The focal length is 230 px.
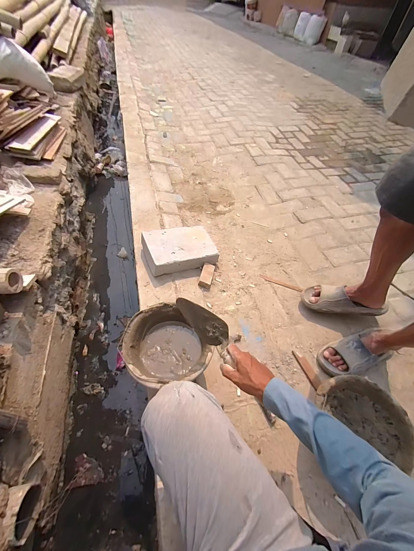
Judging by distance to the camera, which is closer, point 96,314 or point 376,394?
point 376,394

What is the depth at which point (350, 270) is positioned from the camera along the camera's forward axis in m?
1.13

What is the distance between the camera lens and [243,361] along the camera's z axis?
0.50m

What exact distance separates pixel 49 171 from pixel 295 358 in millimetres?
1508

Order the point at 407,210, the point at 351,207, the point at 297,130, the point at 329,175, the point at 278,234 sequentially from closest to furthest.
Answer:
the point at 407,210
the point at 278,234
the point at 351,207
the point at 329,175
the point at 297,130

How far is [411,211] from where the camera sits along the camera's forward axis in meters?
0.55

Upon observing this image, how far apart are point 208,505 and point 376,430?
55.7cm

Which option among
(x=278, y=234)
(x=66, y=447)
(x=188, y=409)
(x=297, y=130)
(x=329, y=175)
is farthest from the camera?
(x=297, y=130)

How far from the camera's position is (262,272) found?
44.52 inches

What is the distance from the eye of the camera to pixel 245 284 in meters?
1.07

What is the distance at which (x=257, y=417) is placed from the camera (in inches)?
28.88

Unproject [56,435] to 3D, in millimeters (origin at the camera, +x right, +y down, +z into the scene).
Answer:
(-580, 616, 894)

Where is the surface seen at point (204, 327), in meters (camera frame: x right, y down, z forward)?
(-0.005, 0.132, 0.595)

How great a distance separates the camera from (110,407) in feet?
3.42

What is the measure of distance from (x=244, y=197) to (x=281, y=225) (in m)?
0.34

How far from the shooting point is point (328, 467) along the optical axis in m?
0.37

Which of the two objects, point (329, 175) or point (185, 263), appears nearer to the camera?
point (185, 263)

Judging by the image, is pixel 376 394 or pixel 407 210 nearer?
pixel 407 210

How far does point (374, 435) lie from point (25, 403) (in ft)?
3.38

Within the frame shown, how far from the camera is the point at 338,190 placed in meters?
1.65

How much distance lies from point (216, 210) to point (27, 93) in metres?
1.77

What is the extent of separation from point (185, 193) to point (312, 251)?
2.810 feet

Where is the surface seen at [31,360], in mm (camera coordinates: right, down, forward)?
(-596, 291, 792)
